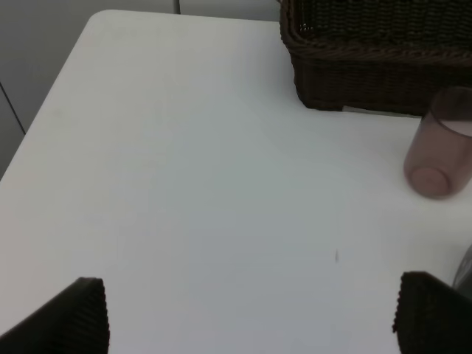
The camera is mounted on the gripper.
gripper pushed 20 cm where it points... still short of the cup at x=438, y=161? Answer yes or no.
yes
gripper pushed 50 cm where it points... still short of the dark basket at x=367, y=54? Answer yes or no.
no
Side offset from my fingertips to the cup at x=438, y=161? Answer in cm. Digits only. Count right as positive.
18.2
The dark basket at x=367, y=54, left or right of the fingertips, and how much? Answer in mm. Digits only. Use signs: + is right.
126
